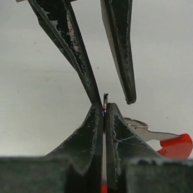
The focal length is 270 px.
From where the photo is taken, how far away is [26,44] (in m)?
0.427

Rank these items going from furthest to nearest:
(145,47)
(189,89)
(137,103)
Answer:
(145,47), (189,89), (137,103)

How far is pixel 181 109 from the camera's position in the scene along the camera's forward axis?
0.394m

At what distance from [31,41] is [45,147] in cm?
18.0

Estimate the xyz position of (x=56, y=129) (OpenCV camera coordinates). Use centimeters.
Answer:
(-5.1, 4.2, 35.5)

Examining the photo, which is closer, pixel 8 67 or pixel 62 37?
pixel 62 37

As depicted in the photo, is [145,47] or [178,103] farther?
[145,47]

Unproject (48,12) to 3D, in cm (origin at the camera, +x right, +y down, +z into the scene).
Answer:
(-2.3, -3.9, 12.6)

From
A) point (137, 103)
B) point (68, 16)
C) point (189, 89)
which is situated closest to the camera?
point (68, 16)

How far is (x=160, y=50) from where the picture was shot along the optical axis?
0.453 meters

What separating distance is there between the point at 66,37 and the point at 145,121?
265 mm

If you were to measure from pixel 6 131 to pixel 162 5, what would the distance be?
375 millimetres

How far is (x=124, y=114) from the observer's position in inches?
14.91

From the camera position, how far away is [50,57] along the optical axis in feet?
1.369

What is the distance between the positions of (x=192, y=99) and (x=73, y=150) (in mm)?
358

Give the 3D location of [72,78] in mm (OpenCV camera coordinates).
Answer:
(-35, -28, 401)

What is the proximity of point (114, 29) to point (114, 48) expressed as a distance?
0.011 meters

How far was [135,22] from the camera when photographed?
0.485 meters

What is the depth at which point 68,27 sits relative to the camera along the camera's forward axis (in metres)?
0.131

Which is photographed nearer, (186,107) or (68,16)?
(68,16)

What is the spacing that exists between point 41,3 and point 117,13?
0.036 m

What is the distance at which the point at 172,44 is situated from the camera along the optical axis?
0.465 meters

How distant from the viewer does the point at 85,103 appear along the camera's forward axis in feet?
1.250
